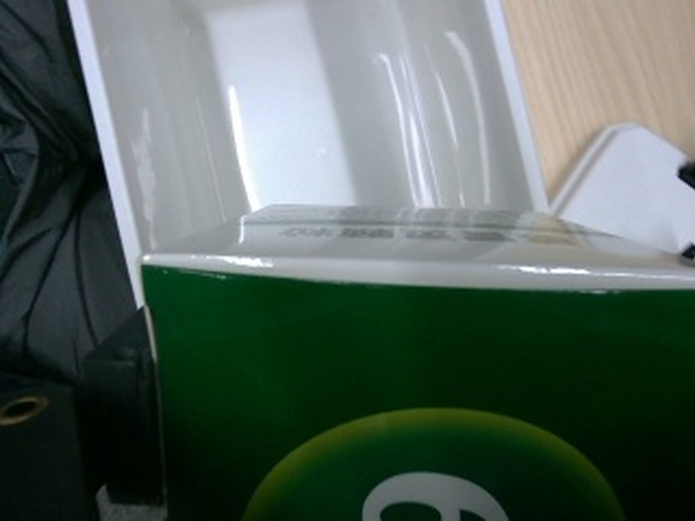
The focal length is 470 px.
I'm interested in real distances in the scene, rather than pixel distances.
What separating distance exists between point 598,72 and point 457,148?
11.7 cm

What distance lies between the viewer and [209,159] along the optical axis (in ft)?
1.07

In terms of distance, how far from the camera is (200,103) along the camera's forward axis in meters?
0.33

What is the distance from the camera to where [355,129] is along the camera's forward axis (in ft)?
1.08

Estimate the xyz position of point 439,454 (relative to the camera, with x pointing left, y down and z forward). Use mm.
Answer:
(-11, 23, 56)

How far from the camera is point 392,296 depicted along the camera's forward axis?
0.05 m

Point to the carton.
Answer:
(444,391)

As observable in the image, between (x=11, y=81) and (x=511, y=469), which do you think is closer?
(x=511, y=469)

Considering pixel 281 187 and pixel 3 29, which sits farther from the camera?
pixel 3 29

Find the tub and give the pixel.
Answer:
(172, 131)

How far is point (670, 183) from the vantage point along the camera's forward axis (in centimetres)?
32.0

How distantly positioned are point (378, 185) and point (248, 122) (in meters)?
0.10

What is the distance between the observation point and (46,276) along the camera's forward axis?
0.35 meters

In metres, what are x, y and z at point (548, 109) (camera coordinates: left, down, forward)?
(-0.143, -0.108, 0.329)

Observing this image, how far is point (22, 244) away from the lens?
0.34 metres

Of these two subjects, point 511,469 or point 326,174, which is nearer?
point 511,469

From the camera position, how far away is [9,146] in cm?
34.2

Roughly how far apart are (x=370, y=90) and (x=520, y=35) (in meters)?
0.11

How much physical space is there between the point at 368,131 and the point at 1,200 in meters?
0.26
